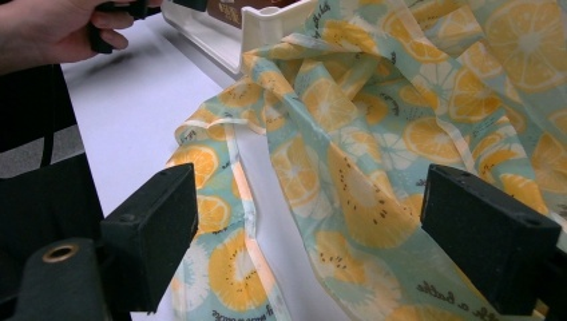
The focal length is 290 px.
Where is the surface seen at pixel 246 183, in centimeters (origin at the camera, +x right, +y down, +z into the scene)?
(-2.6, 1.7, 21.2)

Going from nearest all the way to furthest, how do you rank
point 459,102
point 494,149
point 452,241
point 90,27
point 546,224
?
1. point 546,224
2. point 452,241
3. point 494,149
4. point 459,102
5. point 90,27

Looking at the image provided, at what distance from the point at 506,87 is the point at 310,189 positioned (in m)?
0.148

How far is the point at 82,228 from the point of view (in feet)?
1.040

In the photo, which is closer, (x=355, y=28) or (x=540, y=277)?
(x=540, y=277)

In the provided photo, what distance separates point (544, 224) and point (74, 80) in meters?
0.453

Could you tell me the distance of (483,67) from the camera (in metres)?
0.197

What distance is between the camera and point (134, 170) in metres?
0.243

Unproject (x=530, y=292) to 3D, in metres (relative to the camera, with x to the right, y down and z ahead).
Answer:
(0.056, 0.030, 0.065)

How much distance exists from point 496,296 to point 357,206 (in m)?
0.059

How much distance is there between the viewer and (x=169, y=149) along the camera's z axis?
0.256m

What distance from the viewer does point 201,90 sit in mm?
314

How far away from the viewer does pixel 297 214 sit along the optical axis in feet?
0.514

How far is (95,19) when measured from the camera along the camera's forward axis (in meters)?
0.315

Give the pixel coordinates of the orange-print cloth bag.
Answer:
[373, 134]

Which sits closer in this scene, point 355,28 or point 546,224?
point 546,224

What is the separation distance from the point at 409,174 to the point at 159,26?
1.420 feet

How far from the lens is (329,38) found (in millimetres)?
208
